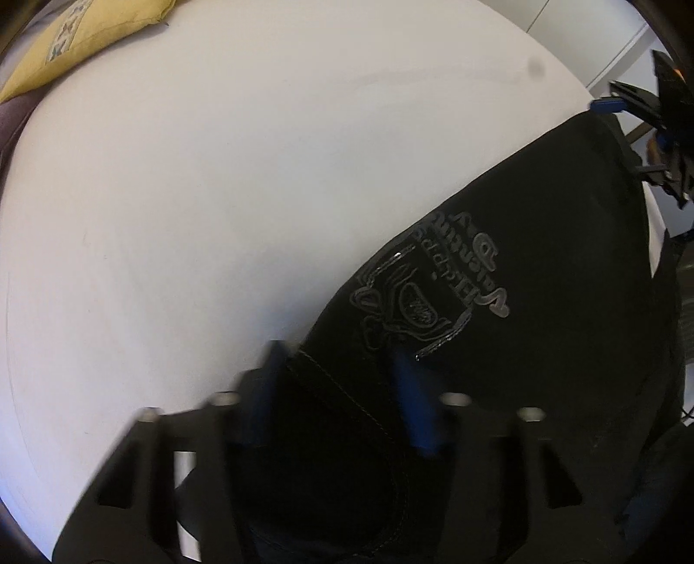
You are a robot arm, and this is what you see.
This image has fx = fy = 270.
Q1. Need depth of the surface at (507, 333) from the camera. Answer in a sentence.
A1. It's about 11.7 centimeters away.

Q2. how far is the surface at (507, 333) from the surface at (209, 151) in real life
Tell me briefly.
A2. Around 18.1 centimeters, point to point.

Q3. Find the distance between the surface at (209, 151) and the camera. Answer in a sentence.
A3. The camera is 11.9 centimeters from the surface at (209, 151).

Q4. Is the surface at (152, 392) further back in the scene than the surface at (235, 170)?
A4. No

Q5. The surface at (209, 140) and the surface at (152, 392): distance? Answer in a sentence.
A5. It's about 13.2 centimeters.

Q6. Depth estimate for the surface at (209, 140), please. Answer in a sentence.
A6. The depth is 12.0 centimeters.

